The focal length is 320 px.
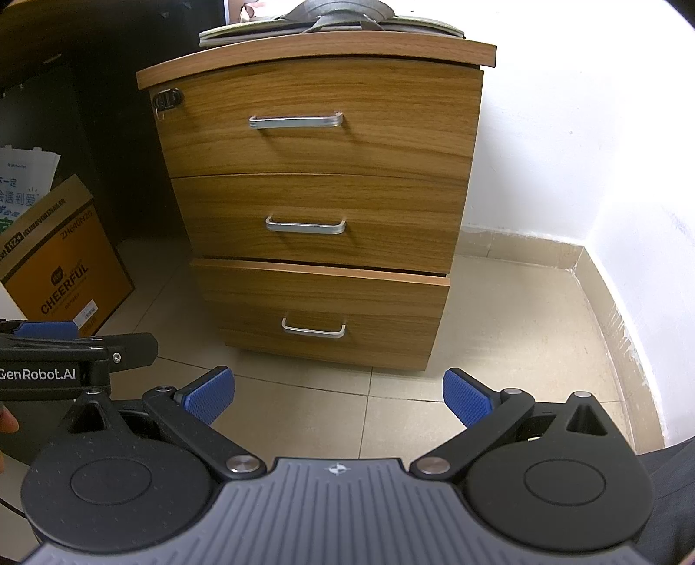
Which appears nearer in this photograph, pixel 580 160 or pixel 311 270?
pixel 311 270

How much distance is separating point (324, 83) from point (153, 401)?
12.24 inches

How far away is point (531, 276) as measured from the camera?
0.80m

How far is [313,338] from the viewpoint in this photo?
0.53m

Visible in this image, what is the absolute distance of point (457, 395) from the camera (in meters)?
0.11

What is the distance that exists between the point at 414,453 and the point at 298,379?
10.19 inches

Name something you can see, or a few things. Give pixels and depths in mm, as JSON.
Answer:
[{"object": "grey strap", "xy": [339, 17], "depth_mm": 245}]

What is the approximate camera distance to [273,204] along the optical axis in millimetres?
387

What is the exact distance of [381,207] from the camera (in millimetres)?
367

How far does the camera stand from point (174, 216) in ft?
3.02

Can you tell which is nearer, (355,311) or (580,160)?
(355,311)

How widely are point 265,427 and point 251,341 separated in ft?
0.53

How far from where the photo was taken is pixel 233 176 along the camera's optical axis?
14.42 inches

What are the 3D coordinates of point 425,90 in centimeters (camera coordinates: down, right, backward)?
(-19.4, 8.5, -26.2)

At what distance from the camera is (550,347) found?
2.041 ft

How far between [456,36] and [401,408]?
24.39 inches

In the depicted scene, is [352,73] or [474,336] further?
[474,336]

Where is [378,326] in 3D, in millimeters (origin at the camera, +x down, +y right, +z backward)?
(53, 61, -484)
